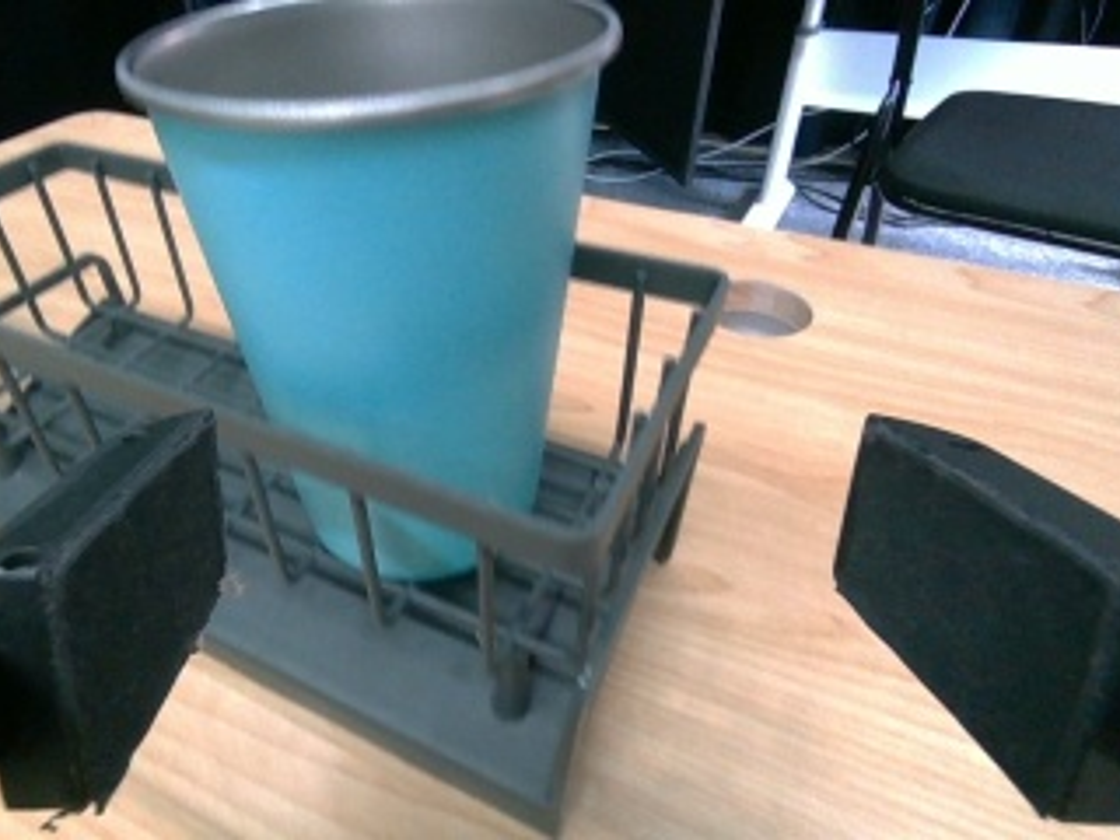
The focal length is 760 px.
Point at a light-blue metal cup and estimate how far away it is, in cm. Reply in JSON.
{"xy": [369, 124], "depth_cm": 10.0}
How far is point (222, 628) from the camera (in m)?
0.208
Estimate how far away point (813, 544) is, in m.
0.241
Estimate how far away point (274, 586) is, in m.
0.213
